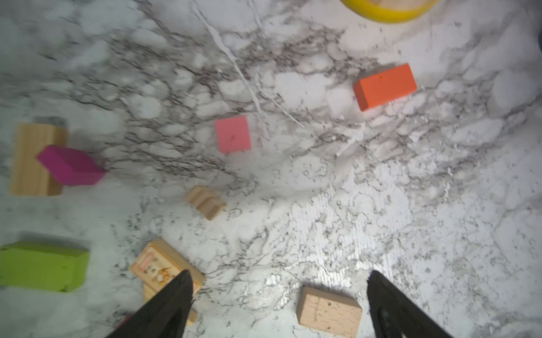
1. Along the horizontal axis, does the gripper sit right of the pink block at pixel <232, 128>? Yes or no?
yes
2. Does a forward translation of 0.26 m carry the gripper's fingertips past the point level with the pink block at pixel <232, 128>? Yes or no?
yes
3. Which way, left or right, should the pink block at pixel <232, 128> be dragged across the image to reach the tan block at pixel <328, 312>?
right
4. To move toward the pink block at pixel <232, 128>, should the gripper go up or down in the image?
up
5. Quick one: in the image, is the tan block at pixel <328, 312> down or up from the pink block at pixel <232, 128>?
down
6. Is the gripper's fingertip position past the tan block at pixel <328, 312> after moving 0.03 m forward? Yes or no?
no
